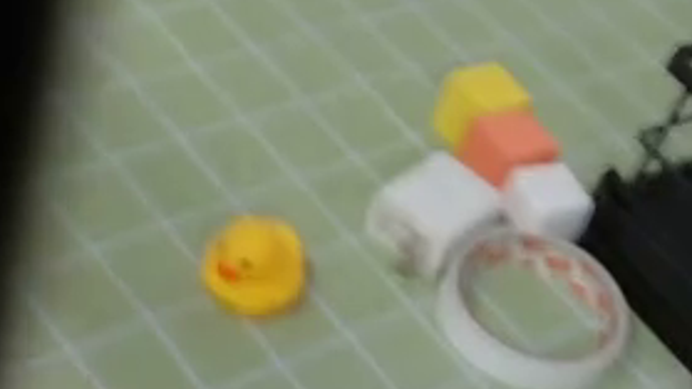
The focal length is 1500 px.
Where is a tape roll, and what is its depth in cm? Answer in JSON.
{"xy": [586, 283], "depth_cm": 72.5}
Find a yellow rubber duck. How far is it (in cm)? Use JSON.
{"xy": [254, 268], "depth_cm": 66.7}
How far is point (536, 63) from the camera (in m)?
0.827
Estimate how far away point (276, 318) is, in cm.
67.3
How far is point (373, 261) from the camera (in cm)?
70.8
